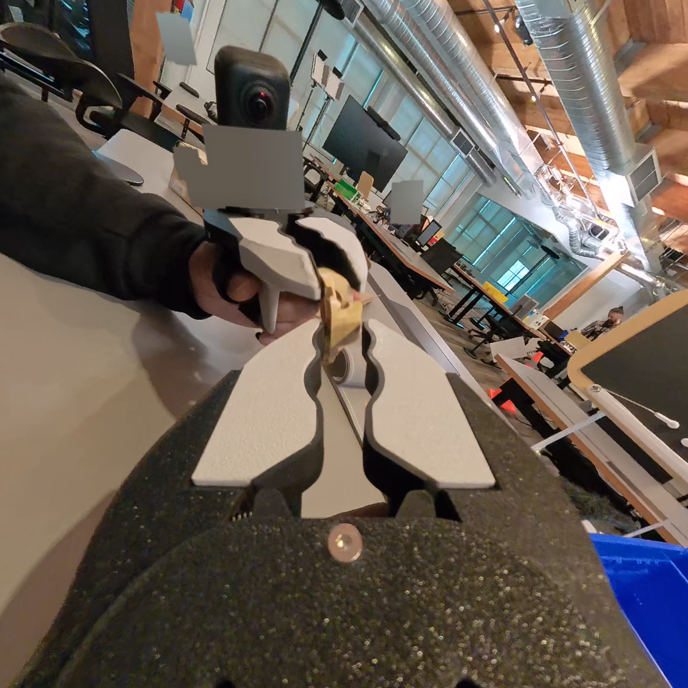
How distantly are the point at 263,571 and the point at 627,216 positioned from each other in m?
5.794

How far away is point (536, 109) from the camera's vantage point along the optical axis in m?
4.312

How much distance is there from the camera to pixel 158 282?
10.09 inches

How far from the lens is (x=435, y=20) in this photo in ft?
11.483

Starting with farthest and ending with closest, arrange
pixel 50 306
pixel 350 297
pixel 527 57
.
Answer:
pixel 527 57, pixel 50 306, pixel 350 297

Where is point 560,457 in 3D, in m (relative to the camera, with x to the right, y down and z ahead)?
(1.197, 0.627, 1.595)

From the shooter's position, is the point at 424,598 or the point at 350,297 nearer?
the point at 424,598

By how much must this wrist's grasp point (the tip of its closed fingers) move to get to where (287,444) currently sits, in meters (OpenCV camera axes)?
(-0.014, 0.034, -0.073)

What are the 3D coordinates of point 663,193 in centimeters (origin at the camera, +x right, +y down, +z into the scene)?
(464.4, -218.8, 420.1)

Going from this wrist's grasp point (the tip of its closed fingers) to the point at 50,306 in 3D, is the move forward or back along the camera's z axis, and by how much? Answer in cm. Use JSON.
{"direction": "forward", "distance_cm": 7.4}

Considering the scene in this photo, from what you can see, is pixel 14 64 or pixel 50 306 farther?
pixel 14 64

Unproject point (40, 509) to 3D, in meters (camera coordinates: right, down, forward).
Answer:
(-0.147, 0.080, 0.140)

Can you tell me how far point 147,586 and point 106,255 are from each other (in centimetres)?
28.5

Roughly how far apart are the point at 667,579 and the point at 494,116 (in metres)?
5.978

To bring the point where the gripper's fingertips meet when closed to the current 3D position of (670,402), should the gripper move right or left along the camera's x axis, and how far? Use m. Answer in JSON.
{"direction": "right", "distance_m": 0.457}

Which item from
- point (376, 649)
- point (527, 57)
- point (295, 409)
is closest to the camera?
point (376, 649)

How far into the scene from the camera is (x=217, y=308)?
0.243m

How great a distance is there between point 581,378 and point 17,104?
74.8 centimetres

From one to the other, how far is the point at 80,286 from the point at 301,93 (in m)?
5.793

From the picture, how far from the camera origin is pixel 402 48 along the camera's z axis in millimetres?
4268

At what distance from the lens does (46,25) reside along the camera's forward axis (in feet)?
5.128

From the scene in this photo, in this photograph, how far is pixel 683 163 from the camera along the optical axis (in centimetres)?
333.1

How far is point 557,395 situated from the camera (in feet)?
5.982

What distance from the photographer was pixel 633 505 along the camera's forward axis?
115.1 centimetres

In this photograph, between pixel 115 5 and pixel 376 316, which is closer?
pixel 376 316

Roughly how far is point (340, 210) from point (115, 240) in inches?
166.31

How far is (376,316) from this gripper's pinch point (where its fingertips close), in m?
0.478
